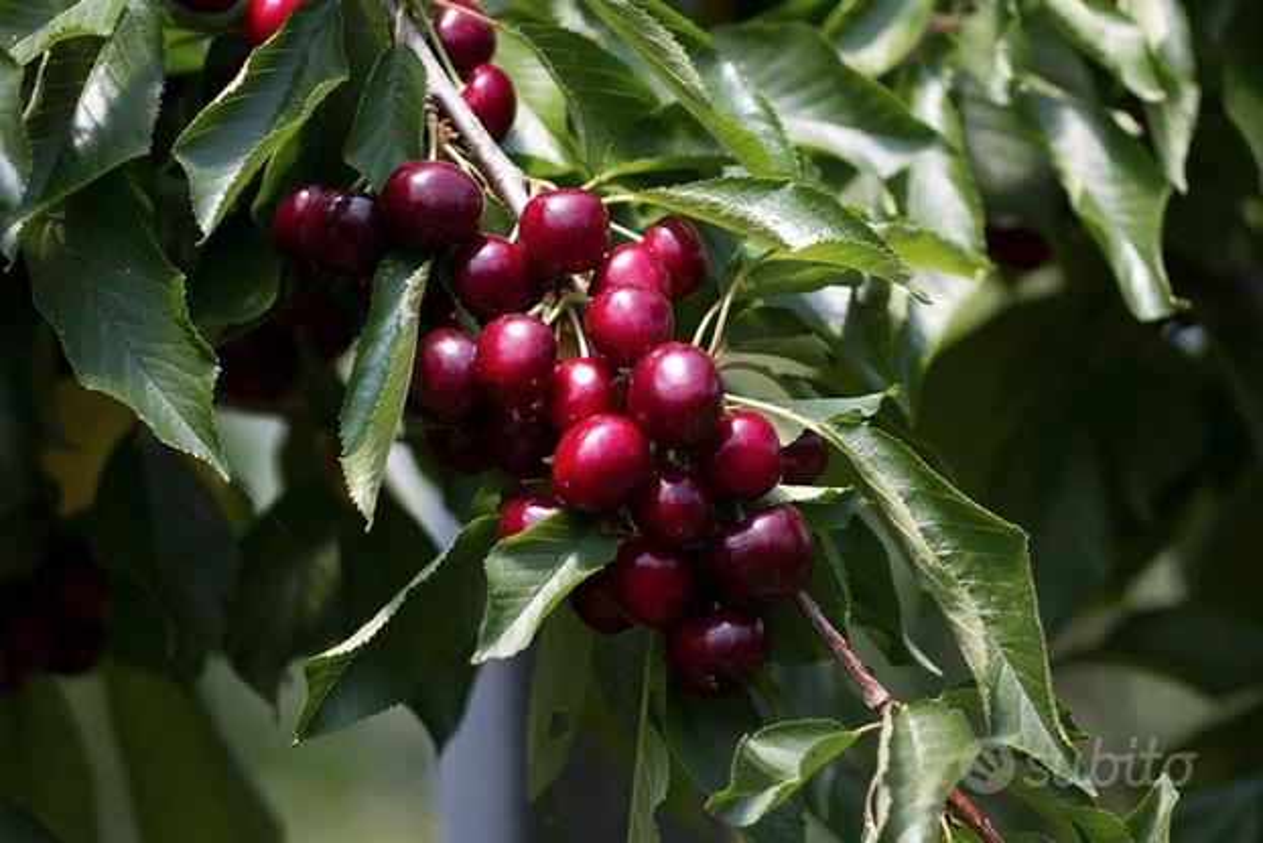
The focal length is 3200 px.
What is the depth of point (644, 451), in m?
0.74
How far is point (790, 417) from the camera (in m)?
0.77
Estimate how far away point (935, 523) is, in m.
0.75
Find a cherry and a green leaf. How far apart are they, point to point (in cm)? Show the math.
Cherry: pixel (675, 395), depth ≈ 73.3 cm
Green leaf: pixel (969, 588), depth ≈ 74.5 cm
Gap in the image plane ≈ 8.2 cm
Depth gap = 74.5 − 73.3 = 1.2 cm
Straight-line distance = √(gap in the image plane² + depth gap²) = √(8.2² + 1.2²) = 8.3 cm
